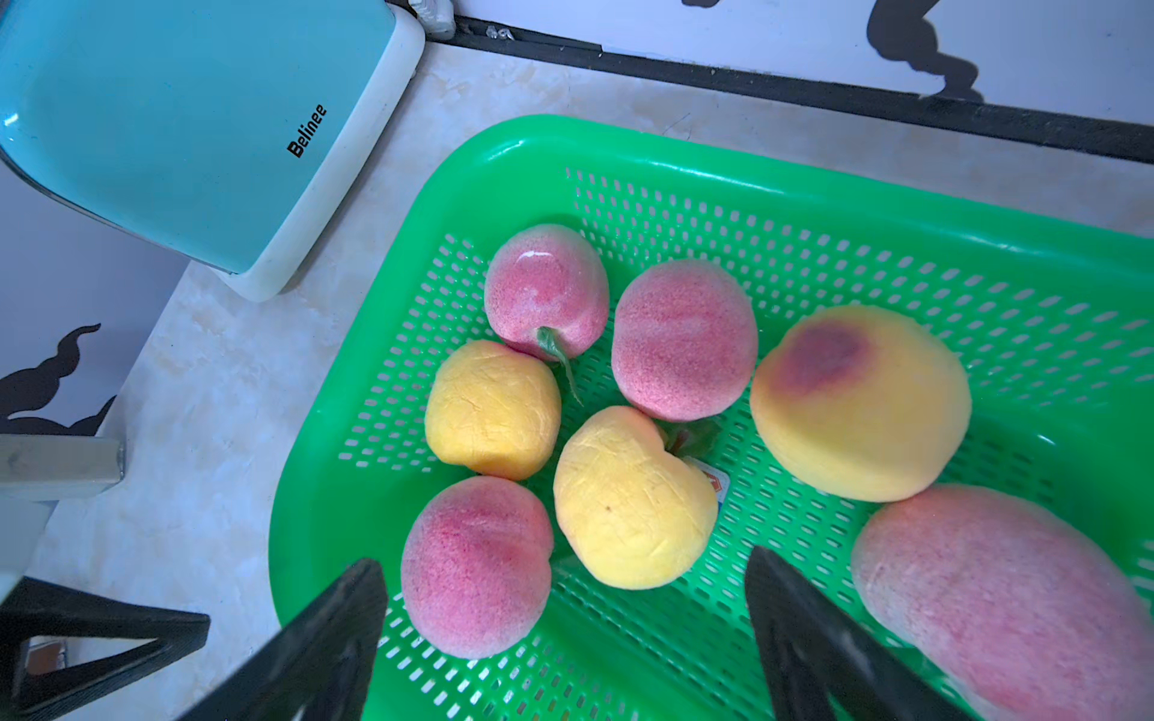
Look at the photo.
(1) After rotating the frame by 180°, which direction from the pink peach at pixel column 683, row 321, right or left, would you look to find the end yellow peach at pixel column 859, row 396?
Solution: left
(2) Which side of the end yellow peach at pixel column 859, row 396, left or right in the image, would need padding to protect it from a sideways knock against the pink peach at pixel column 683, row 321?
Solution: left
